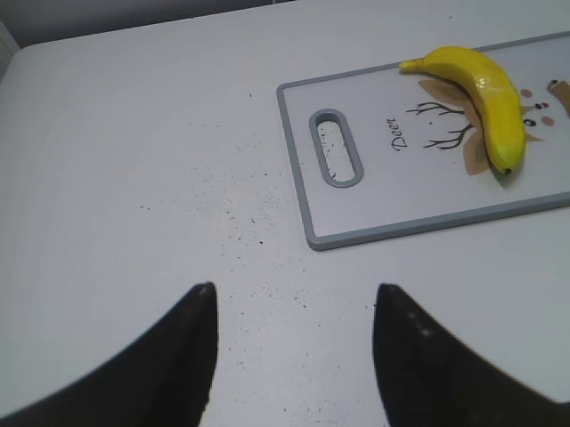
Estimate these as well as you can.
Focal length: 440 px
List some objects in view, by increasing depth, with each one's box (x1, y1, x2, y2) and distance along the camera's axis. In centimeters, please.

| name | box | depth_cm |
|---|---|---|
| yellow banana | [400, 46, 526, 173] | 42.0 |
| white cutting board | [277, 33, 570, 250] | 44.0 |

